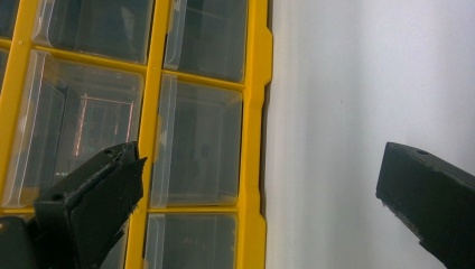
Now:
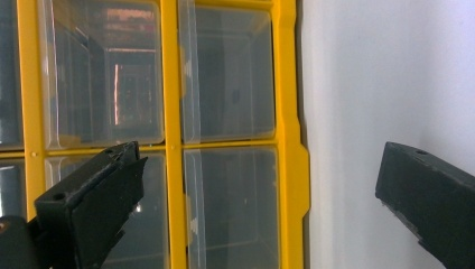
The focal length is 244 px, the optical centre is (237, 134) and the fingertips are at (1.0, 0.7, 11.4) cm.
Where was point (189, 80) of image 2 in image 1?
[163, 148]
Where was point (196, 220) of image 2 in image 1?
out of view
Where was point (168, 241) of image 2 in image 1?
out of view
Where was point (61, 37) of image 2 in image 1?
[44, 94]
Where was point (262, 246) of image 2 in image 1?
out of view
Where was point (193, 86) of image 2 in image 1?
[166, 154]
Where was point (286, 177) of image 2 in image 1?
[244, 245]
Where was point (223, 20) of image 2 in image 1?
[199, 92]
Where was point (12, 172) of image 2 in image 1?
out of view
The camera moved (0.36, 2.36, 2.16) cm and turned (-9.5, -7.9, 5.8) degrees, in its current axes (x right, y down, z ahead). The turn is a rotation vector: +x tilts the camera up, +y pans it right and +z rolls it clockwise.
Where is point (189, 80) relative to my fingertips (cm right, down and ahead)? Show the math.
Match in image 1: (163, 148)
Lens distortion: small
Corrected for the turn = (163, 148) rotated by (9.5, 7.9, -5.8) degrees = (198, 113)
Parallax in y = 113 - 80 = 33 px
Pixels from centre = 113 - 134 = -21 px
Depth = (focal length × move down - pixels from centre × move ahead) / parallax = (244 × 2.36 - (-21) × 2.16) / 33 = (575.84 - (-45.36)) / 33 = 621.2 / 33 = 18.8 cm
Right of the camera = (x - centre x) × depth / focal length = (189 - 237) × 18.8 / 244 = -3.7 cm
Down from the camera = (y - centre y) × depth / focal length = (80 - 134) × 18.8 / 244 = -4.2 cm
Offset = (right, down, depth) - fingertips = (-3.7, -4.2, 18.8) - (1.0, 0.7, 11.4) = (-4.7, -4.9, 7.4) cm
Between the fingers? no
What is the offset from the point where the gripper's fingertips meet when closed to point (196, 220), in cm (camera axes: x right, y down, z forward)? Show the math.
Match in image 1: out of view, so can't triangulate
Estimated depth ≈ 19.1 cm
Right of the camera = (x - centre x) × depth / focal length = (196 - 237) × 19.1 / 244 = -3.2 cm
Down from the camera = (y - centre y) × depth / focal length = (220 - 134) × 19.1 / 244 = 6.7 cm
Offset = (right, down, depth) - fingertips = (-3.2, 6.7, 19.1) - (1.0, 0.7, 11.4) = (-4.2, 6.0, 7.7) cm
Between the fingers? no
